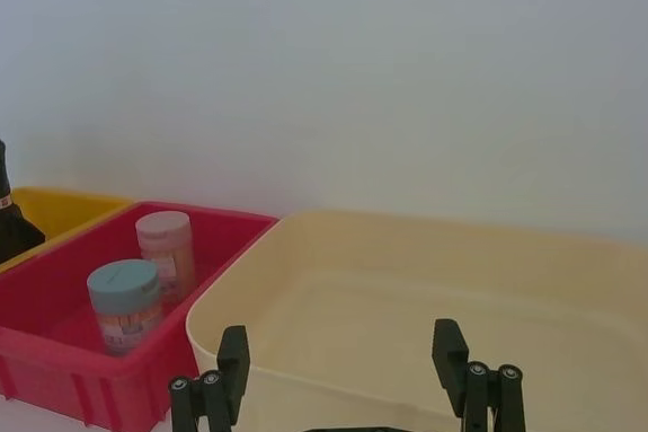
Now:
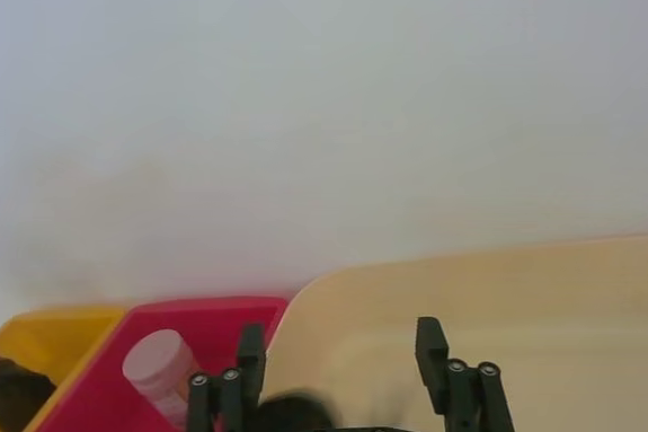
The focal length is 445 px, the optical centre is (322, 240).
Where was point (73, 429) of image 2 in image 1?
[71, 264]
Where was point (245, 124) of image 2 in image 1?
[299, 70]
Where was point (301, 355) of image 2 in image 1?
[279, 260]
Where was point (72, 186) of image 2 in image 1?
[136, 82]
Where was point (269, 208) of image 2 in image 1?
[291, 142]
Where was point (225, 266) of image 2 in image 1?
[234, 186]
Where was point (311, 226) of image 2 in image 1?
[317, 166]
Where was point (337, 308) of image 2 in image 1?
[314, 240]
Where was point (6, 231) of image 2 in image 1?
[53, 107]
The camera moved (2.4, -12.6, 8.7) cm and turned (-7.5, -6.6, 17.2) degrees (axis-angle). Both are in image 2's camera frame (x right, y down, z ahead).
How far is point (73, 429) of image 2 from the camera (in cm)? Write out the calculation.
Same point in image 1: (71, 264)
Lens distortion: small
Without the rotation = (71, 264) rotated by (7.5, 6.6, -17.2) degrees = (144, 268)
Shift in y = 268 − 429 = -161 px
Pixels from centre = 268 − 240 = 28 px
Depth = (focal length × move down − pixels from centre × move ahead) ÷ shift = (445 × (-12.6) − 28 × 8.7) ÷ (-161) = (-5607 − 243.6) ÷ (-161) = -5850.6 ÷ (-161) = 36.3 cm
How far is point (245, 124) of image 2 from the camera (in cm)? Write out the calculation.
Same point in image 1: (299, 70)
Lens distortion: small
Without the rotation = (299, 70) rotated by (7.5, 6.6, -17.2) degrees = (289, 9)
Shift in y = 9 − 124 = -115 px
Pixels from centre = 9 − 240 = -231 px
Depth = (focal length × move down − pixels from centre × move ahead) ÷ shift = (445 × (-12.6) − (-231) × 8.7) ÷ (-115) = (-5607 − (-2009.7)) ÷ (-115) = -3597.3 ÷ (-115) = 31.3 cm
